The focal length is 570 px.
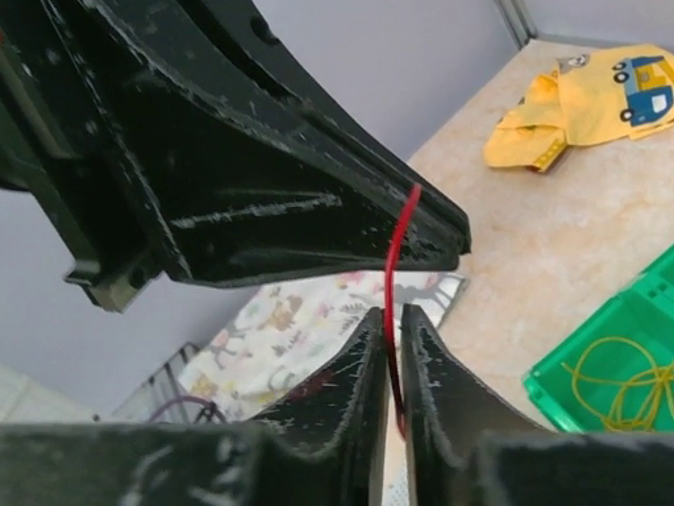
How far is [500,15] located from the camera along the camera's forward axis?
2.923ft

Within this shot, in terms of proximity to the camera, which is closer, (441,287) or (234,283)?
(234,283)

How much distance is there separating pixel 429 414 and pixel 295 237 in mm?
97

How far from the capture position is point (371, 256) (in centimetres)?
16.1

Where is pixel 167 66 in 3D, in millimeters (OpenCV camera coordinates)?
(-37, -42, 132)

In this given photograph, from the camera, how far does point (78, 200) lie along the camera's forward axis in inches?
6.20

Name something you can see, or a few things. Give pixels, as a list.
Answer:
- cable [392,248]

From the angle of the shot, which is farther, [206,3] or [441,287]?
[441,287]

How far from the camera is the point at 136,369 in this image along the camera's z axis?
0.879 meters

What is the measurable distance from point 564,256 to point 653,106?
0.217 m

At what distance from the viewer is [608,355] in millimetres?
451

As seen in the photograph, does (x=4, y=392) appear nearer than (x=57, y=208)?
No

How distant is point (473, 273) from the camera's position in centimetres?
62.9

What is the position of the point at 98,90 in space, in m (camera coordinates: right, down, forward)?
(-0.055, -0.038, 0.139)

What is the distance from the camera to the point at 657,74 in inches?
24.48

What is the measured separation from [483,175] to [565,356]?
33.2 centimetres

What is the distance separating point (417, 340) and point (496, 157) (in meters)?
0.633

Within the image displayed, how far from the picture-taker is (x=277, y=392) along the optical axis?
692 mm
